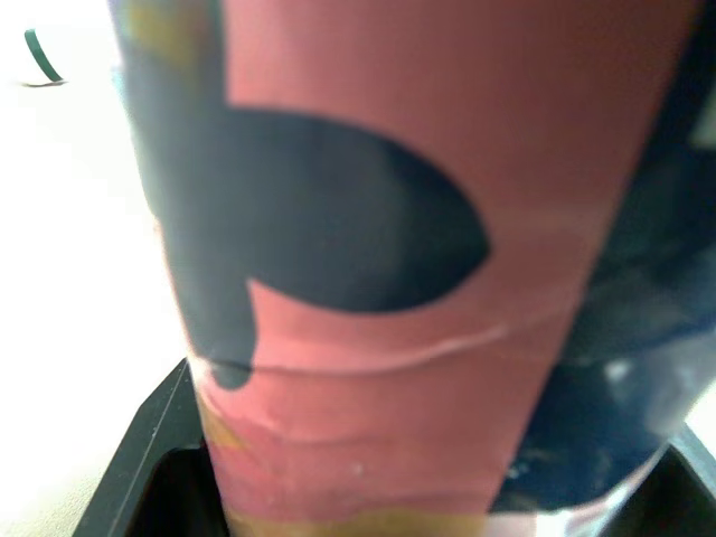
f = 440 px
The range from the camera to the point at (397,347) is 4.7 cm.
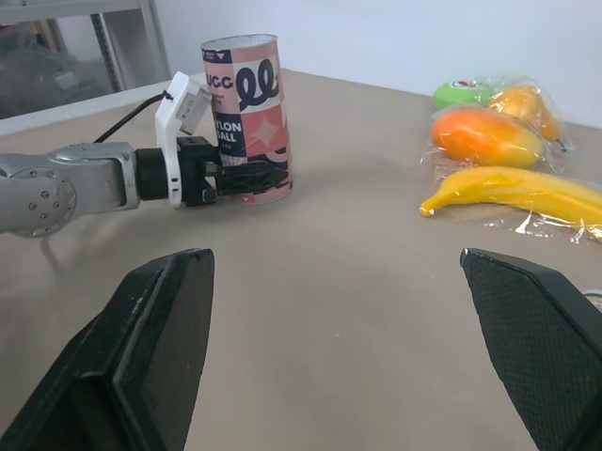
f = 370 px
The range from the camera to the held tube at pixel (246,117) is 33.4 cm.
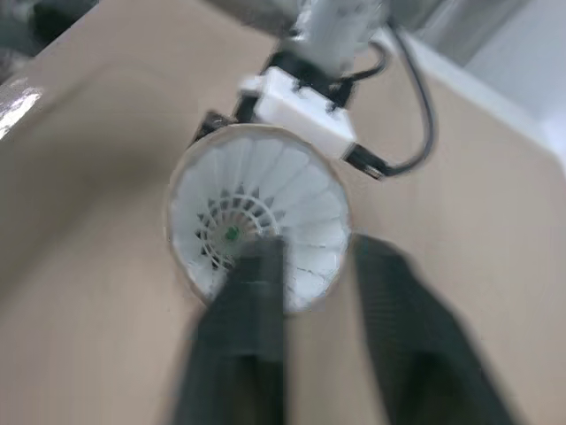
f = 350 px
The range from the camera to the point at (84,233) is 21.7 cm.
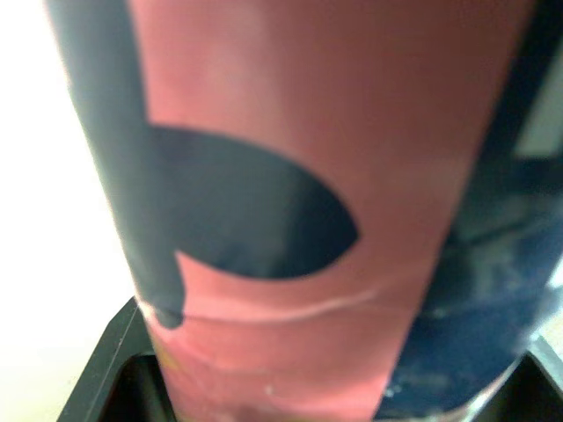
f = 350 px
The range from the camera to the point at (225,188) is 4.3 cm.
